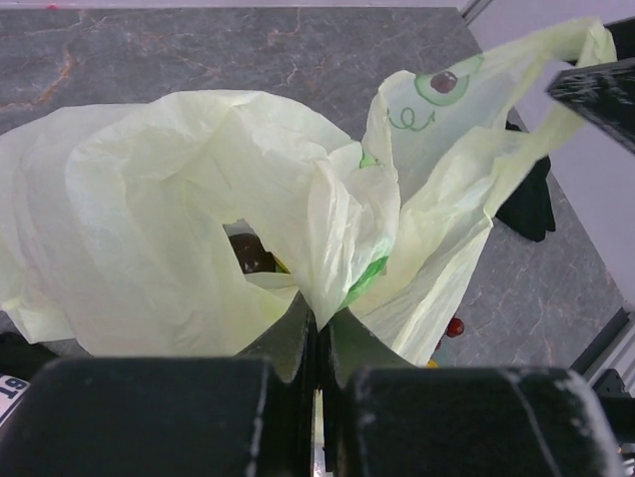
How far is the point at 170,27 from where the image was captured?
495 mm

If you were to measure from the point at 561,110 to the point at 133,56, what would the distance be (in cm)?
45.1

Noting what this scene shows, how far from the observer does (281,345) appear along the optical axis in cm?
8.7

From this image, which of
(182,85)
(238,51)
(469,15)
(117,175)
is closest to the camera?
(117,175)

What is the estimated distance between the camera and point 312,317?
0.352 feet

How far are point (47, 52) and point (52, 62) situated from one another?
0.012 meters

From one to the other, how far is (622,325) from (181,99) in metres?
0.897

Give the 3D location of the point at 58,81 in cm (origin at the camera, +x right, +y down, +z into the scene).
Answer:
(-27.2, -16.4, 41.2)

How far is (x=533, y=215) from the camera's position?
685 mm

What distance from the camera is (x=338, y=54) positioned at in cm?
61.6

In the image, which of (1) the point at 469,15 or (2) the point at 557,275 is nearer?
(2) the point at 557,275

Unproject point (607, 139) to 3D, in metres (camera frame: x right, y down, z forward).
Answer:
(0.545, -0.186, 0.721)

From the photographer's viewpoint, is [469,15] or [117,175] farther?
[469,15]

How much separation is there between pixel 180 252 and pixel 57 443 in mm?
143

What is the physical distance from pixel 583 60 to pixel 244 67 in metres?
0.412

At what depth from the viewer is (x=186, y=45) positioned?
49.7 cm

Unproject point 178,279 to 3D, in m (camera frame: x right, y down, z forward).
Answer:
(-0.058, 0.017, 0.166)

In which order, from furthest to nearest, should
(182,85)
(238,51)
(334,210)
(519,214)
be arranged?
(519,214) > (238,51) > (182,85) > (334,210)

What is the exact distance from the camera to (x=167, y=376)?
33 mm

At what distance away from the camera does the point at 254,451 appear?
0.103ft

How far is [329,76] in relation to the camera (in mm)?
592

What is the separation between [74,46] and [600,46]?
0.490 m

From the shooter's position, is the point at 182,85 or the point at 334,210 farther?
the point at 182,85
